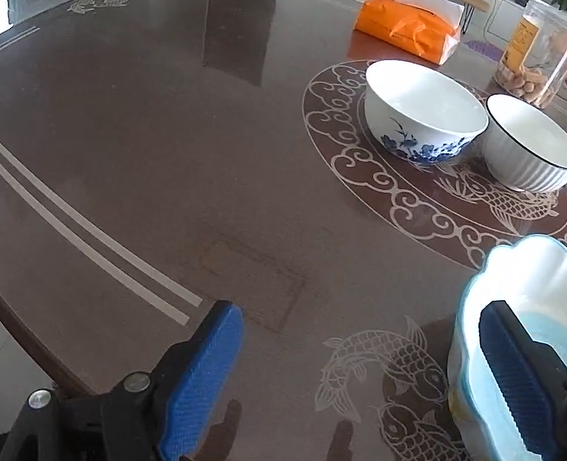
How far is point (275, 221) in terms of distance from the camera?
0.245m

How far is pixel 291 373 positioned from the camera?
0.183 metres

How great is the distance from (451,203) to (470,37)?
8.931 feet

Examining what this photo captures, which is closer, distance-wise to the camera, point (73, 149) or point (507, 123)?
point (73, 149)

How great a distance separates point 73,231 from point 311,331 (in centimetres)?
16.2

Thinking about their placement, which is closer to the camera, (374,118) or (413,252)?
(413,252)

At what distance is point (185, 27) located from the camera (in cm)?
41.7

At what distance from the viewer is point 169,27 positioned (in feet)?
1.352

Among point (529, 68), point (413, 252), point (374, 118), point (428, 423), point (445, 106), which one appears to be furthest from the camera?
point (529, 68)

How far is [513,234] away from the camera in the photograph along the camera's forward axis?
0.882 feet

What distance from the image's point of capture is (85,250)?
20.9cm

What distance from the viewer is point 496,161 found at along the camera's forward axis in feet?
0.920

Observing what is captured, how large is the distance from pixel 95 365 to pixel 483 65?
0.653 metres

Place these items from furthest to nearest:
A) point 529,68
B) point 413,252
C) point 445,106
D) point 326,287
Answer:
point 529,68 > point 445,106 > point 413,252 > point 326,287

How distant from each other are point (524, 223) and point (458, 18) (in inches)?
12.80

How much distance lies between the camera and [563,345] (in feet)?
0.632

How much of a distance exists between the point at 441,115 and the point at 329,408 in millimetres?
268

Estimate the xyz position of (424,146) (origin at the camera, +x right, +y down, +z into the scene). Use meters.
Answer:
(0.106, -0.064, 0.264)

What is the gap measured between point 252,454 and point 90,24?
20.22 inches

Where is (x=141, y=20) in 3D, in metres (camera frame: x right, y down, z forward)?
(-0.206, -0.271, 0.420)

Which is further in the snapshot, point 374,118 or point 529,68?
point 529,68

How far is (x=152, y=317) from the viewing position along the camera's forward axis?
0.191m

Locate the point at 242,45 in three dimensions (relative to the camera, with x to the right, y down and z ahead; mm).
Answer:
(-56, -214, 401)
